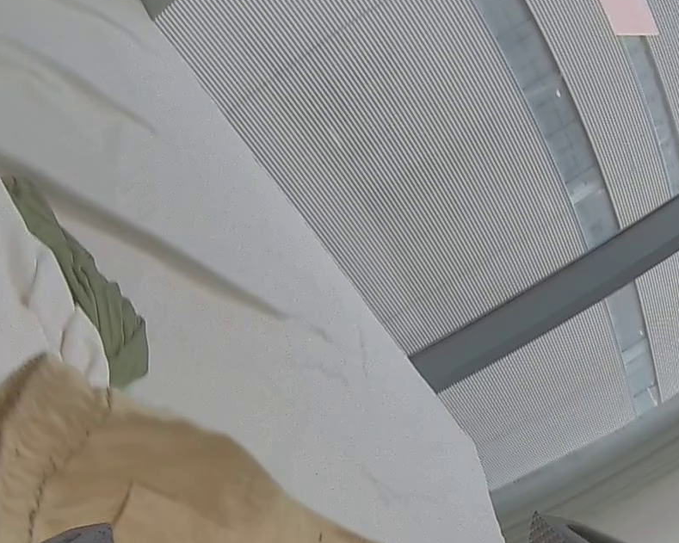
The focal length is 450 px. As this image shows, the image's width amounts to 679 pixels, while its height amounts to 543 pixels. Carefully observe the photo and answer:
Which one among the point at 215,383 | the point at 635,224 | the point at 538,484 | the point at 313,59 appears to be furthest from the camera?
the point at 538,484

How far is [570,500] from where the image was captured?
5.325 feet

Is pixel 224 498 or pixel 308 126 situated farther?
pixel 308 126

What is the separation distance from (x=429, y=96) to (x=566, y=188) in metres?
0.54

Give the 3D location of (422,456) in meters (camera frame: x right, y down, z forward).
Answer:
(0.175, 0.379, 0.867)

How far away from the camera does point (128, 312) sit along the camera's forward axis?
29.5 cm

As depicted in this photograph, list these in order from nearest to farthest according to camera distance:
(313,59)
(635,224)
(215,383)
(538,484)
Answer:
(215,383), (313,59), (635,224), (538,484)

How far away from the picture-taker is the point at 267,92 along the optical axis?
3.734 feet

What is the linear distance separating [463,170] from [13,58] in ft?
3.77

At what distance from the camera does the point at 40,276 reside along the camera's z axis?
0.771 feet

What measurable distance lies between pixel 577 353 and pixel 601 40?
104.7 centimetres

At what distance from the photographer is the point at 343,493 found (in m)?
0.49

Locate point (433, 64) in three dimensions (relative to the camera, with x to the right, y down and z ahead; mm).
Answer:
(257, -560, 1147)

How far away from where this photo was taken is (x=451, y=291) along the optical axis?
143.4cm

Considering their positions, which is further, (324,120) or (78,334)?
(324,120)

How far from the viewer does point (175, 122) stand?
2.182 ft

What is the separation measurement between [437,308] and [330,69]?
0.81 metres

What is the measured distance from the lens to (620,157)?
1304 millimetres

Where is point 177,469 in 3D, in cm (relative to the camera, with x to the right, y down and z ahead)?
(-8.0, 9.9, 20.1)

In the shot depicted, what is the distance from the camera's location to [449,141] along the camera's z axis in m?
1.24

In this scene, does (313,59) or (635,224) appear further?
(635,224)

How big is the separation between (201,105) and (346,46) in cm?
47.2

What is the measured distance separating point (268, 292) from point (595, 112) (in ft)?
3.95
